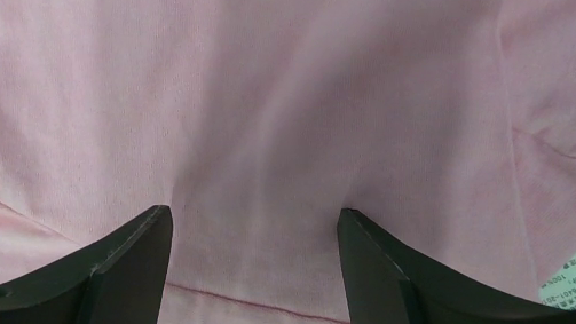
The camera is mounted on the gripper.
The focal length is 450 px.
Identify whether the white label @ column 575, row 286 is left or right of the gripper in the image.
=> right
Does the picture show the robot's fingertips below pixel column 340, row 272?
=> no
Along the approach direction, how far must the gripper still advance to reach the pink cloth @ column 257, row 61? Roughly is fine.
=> 4 centimeters
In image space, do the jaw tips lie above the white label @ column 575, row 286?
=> yes
